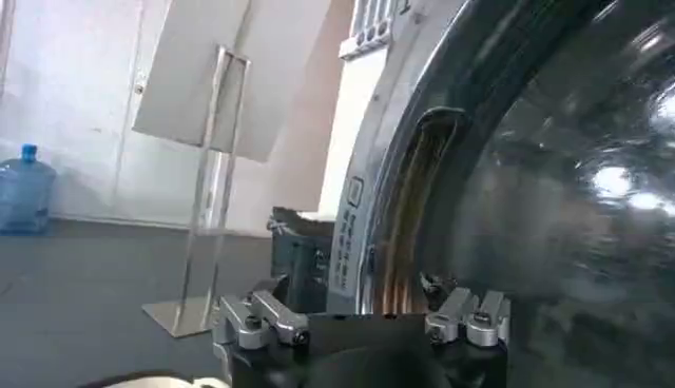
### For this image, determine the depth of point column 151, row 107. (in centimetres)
119.6 cm

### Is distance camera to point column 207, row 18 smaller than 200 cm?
Yes

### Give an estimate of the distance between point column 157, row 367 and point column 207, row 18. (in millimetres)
1127 mm

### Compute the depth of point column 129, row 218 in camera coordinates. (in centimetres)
292.3 cm

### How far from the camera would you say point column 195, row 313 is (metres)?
1.350 m

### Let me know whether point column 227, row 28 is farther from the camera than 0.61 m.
Yes

